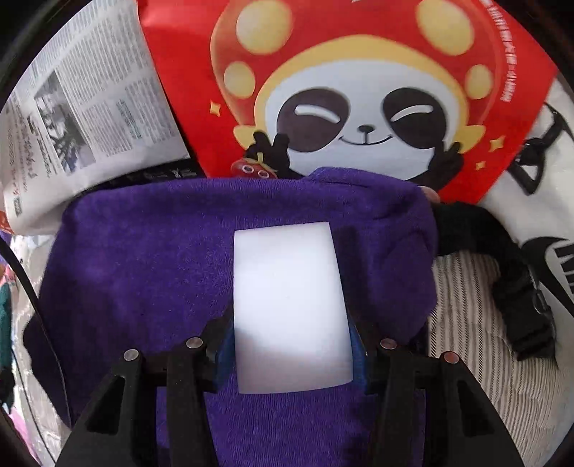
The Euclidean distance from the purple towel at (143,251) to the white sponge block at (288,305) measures 13.3 cm.
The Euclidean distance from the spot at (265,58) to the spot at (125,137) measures 11.7 cm.
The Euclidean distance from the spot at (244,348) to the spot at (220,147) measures 11.7 cm.
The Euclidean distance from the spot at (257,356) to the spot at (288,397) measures 4.3 cm.
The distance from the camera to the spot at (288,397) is 10.3 cm.
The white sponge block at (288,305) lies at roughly 9.5 cm from the camera.
